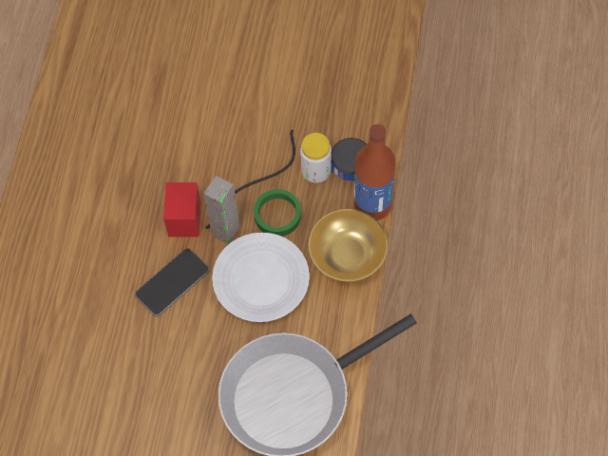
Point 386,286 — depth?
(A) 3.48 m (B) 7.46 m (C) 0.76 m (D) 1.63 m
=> A
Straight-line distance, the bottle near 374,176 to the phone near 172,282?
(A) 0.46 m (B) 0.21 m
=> A
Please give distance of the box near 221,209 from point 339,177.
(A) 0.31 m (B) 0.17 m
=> A
